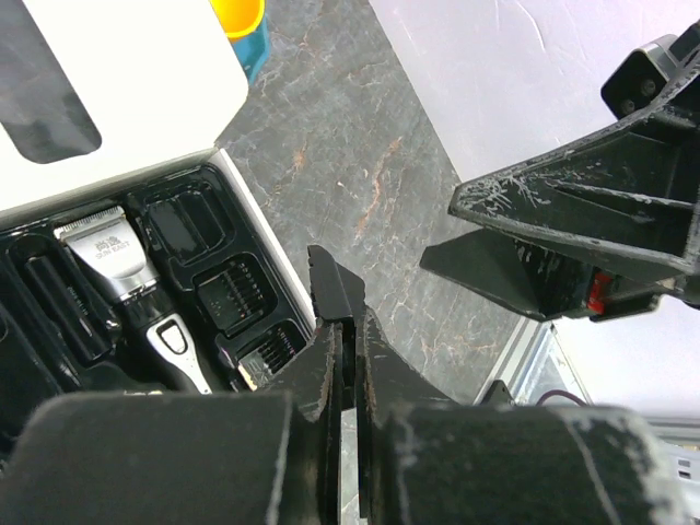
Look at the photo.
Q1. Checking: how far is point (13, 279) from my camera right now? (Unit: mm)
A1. 227 mm

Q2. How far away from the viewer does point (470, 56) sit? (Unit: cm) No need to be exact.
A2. 59 cm

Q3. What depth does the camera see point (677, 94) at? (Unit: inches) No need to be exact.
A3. 6 in

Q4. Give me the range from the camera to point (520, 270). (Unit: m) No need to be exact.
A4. 0.25 m

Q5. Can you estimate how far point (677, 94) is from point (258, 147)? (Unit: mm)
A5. 339 mm

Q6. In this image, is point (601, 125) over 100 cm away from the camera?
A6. No

